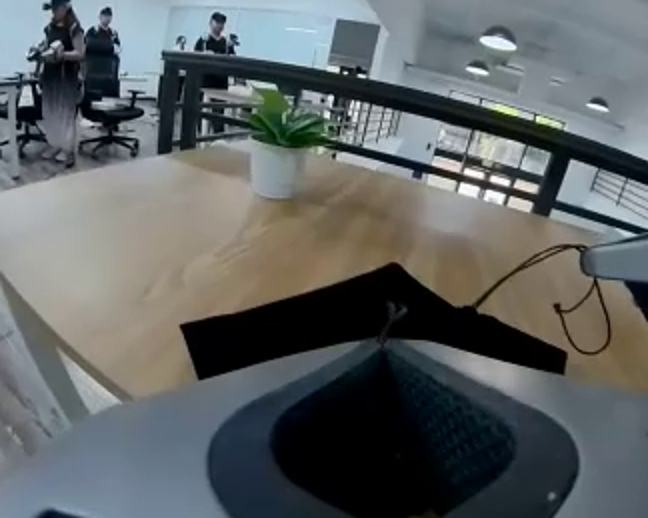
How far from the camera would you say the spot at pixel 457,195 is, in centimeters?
77.6 cm.

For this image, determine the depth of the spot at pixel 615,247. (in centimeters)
16.8 cm.

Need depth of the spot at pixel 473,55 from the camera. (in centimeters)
469.5 cm.

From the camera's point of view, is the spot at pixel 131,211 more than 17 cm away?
Yes.

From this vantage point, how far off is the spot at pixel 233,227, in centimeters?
42.1 cm.

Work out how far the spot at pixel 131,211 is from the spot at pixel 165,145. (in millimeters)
1040 mm.

